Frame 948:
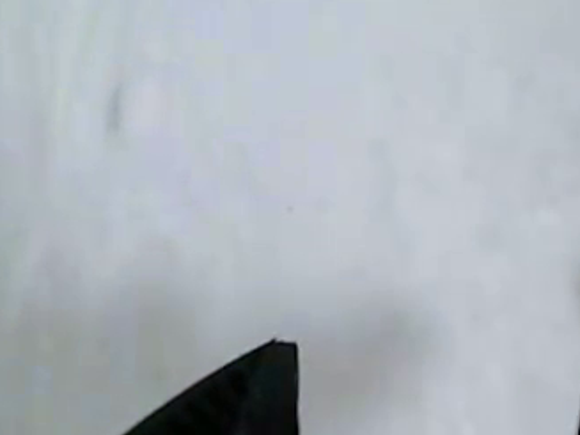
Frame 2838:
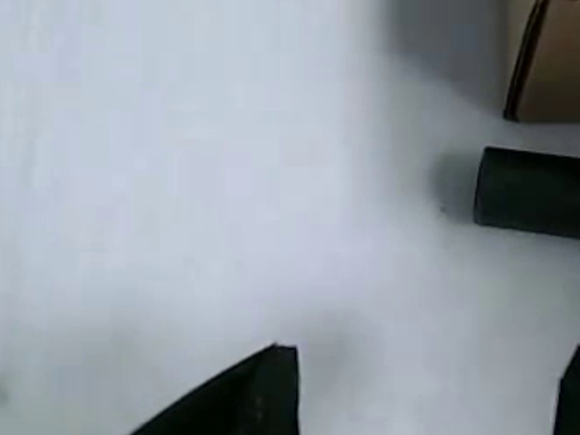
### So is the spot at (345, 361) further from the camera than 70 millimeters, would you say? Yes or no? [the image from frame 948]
Yes

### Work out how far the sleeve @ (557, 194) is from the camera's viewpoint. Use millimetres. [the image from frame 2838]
175

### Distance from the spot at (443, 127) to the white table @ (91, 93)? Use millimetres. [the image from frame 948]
81

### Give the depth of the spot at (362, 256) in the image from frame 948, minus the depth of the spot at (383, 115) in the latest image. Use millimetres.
-34

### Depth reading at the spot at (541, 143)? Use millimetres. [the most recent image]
195

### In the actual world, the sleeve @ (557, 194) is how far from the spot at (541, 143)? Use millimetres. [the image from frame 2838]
24

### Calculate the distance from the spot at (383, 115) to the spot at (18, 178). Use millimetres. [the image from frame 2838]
92

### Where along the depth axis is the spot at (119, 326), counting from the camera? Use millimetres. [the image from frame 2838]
186

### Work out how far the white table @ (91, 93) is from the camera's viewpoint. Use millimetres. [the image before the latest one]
188

